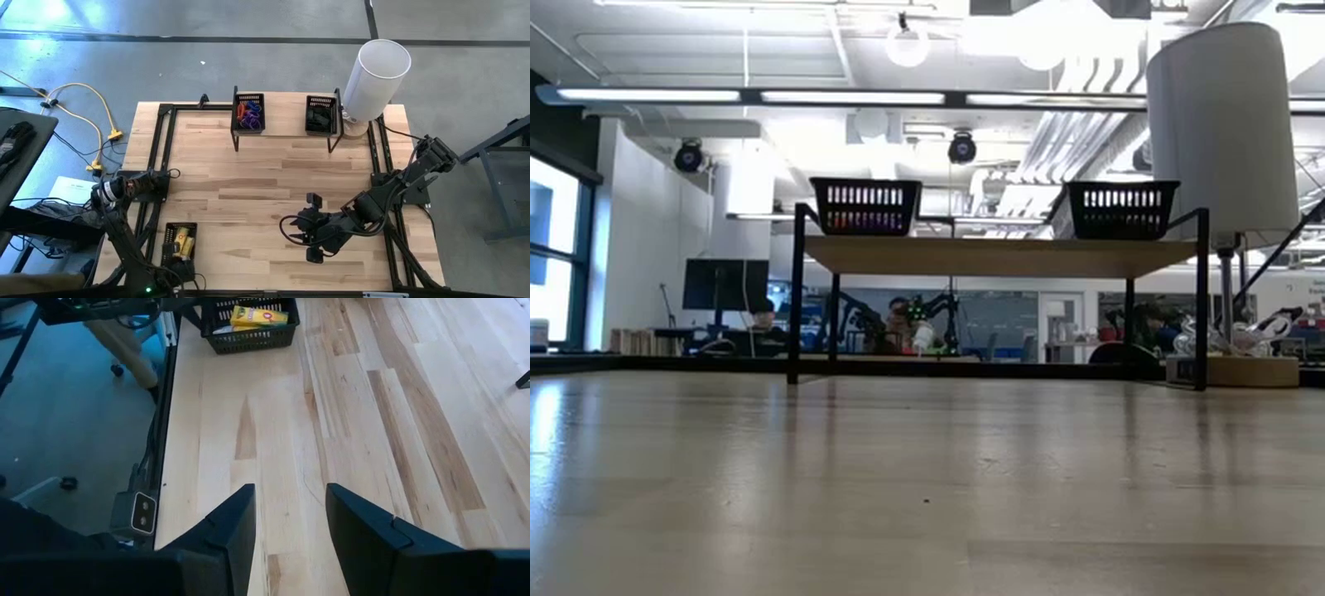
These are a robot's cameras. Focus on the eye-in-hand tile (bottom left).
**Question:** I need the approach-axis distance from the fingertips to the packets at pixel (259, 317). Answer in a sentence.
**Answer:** To be level with the packets at pixel (259, 317), the gripper must still advance 41.0 cm.

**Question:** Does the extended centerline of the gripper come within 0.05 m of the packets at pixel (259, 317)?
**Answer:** no

